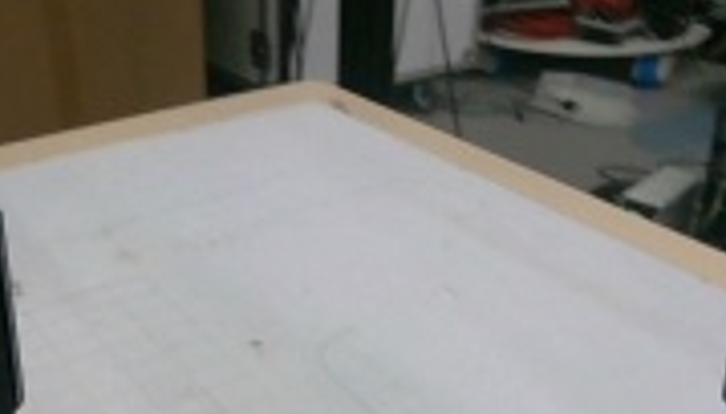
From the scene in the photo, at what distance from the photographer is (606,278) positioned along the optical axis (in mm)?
520

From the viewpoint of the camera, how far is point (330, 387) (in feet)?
1.368

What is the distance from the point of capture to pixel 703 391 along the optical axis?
0.424 metres

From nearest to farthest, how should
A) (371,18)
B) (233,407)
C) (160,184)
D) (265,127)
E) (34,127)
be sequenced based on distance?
(233,407), (160,184), (265,127), (371,18), (34,127)

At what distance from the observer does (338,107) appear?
0.815 m

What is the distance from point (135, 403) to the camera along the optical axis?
0.400 m

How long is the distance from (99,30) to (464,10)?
1.200m

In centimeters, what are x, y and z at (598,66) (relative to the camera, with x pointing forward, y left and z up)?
(301.9, -77.1, 46.3)

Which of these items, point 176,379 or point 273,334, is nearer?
point 176,379

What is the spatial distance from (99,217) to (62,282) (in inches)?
3.41

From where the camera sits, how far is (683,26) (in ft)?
10.232

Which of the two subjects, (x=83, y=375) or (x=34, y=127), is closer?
(x=83, y=375)

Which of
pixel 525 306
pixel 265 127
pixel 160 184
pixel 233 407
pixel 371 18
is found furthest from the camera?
pixel 371 18

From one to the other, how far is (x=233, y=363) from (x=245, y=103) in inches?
16.41

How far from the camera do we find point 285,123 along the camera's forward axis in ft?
2.449

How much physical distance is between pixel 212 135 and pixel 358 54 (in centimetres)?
93.0

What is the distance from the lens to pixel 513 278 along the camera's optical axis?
51.7 centimetres

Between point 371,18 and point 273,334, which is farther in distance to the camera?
point 371,18

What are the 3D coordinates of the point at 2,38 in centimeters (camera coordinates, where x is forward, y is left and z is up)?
(187.9, 79.5, 37.1)

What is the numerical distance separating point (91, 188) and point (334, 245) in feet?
0.630

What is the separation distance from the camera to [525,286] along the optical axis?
511 millimetres

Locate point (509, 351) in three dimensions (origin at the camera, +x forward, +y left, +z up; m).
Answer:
(0.451, -0.072, -0.073)

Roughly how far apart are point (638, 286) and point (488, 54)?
8.502 feet
